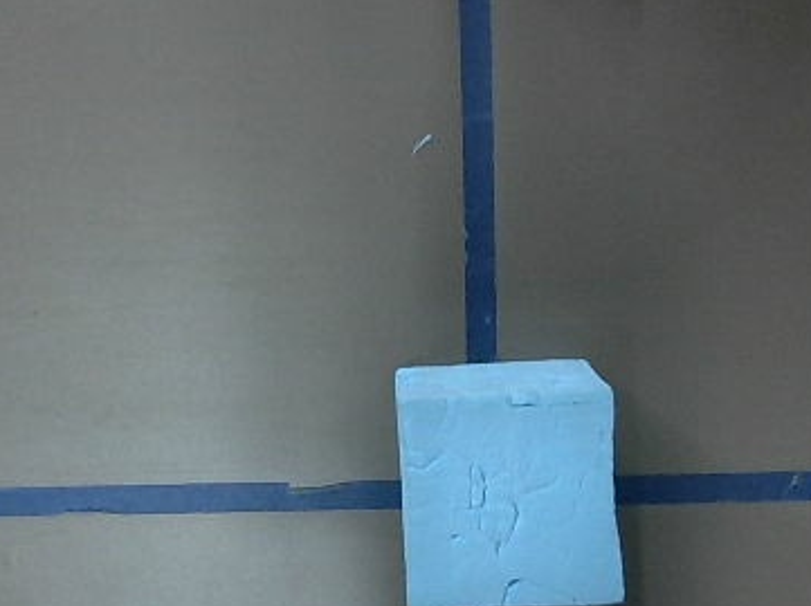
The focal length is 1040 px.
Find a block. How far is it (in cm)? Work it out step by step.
Pixel: (506, 443)
Opposite edges: (403, 491), (612, 480)
Span in the image = √((612 - 403)² + (491 - 480)²) = 209 px
Real span ≈ 5.5 cm
Distance = focal length × real span / span in the image = 1040 × 5.5 / 209 = 27.4 cm
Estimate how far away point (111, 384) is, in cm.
32.3
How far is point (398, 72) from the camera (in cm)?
30.7
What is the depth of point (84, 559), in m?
0.330
